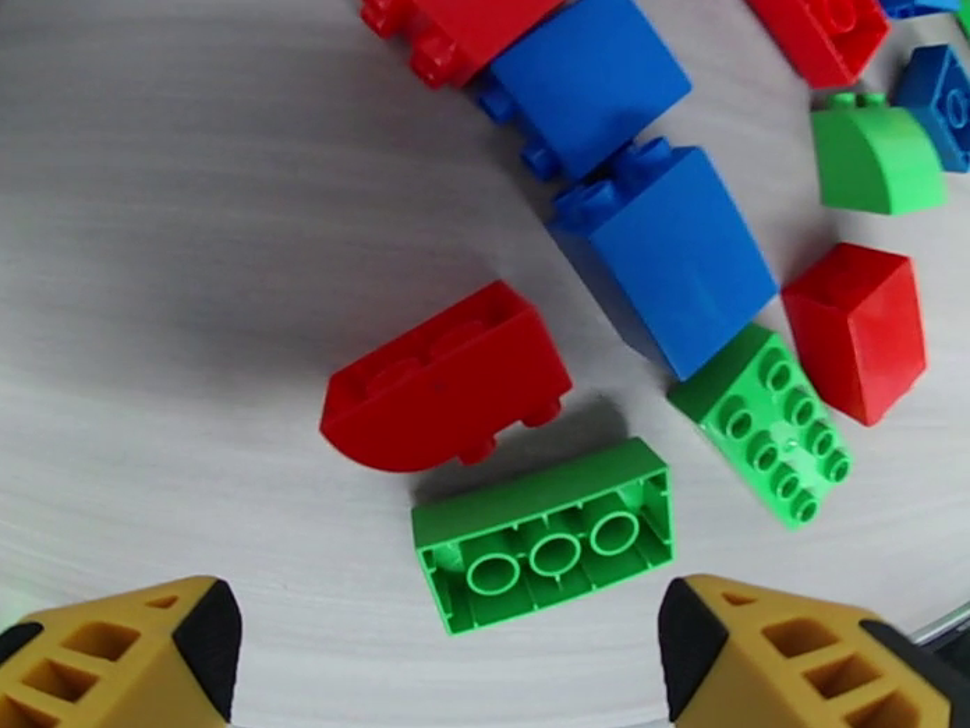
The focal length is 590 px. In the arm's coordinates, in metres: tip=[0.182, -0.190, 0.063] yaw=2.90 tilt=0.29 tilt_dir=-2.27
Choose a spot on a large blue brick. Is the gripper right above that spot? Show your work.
Large blue brick: at (658, 240)
Going straight down, the gripper lands at: (408, 478)
Gap right in the image ≈ 0.046 m
Gap up in the image ≈ 0.063 m
Image right, in the arm's axes = (cos(yaw), sin(yaw)) = (cos(2.90), sin(2.90)) = (-0.971, 0.239)
Image up, in the arm's axes = (-sin(yaw), cos(yaw)) = (-0.239, -0.971)
Move = gap right * image right + gap up * image up = 0.046 * (-0.971, 0.239) + 0.063 * (-0.239, -0.971) = (-0.060, -0.050) m
Goal = tip + move = (0.182, -0.190) + (-0.060, -0.050) = (0.122, -0.240) m
Distance to move = sqrt((-0.060)^2 + (-0.050)^2) = 0.078 m
Lined up (within 0.02 m)? 0.078 >= 0.02, so no
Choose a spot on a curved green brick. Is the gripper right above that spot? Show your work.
Curved green brick: at (878, 161)
Going straight down, the gripper lands at: (408, 478)
Gap right in the image ≈ 0.122 m
Gap up in the image ≈ 0.089 m
Image right, in the arm's axes = (cos(yaw), sin(yaw)) = (cos(2.90), sin(2.90)) = (-0.971, 0.239)
Image up, in the arm's axes = (-sin(yaw), cos(yaw)) = (-0.239, -0.971)
Move = gap right * image right + gap up * image up = 0.122 * (-0.971, 0.239) + 0.089 * (-0.239, -0.971) = (-0.140, -0.057) m
Goal = tip + move = (0.182, -0.190) + (-0.140, -0.057) = (0.042, -0.247) m
Distance to move = sqrt((-0.140)^2 + (-0.057)^2) = 0.151 m
Lined up (within 0.02 m)? 0.151 >= 0.02, so no
